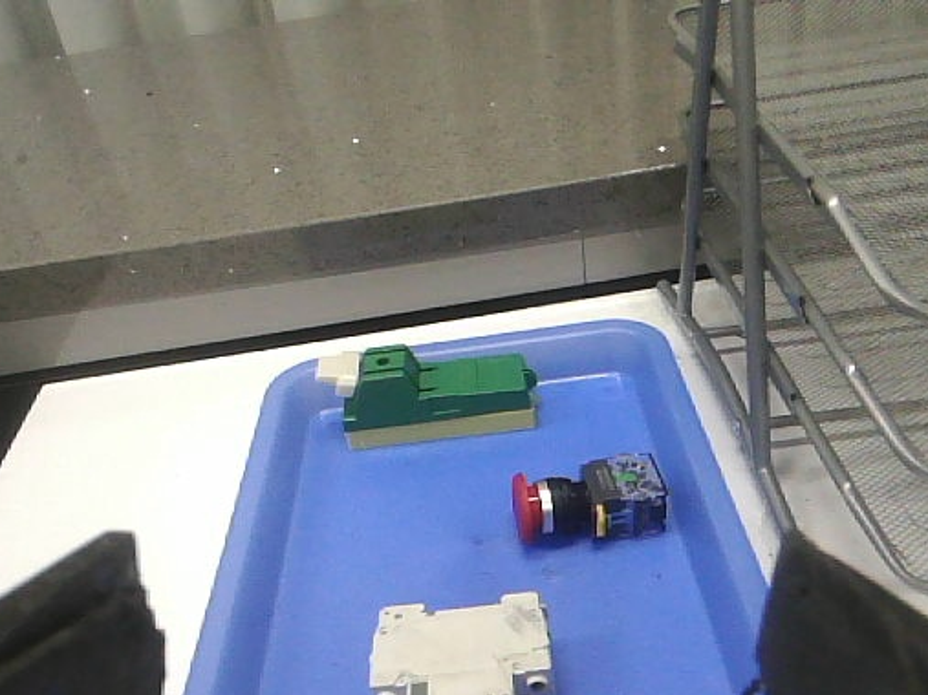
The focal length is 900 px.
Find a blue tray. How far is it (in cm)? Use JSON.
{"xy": [341, 531], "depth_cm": 50.0}
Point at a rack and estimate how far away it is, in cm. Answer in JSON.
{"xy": [874, 154], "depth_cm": 44.2}
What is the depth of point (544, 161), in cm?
64.9
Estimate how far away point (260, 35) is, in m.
1.067
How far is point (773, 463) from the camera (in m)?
0.501
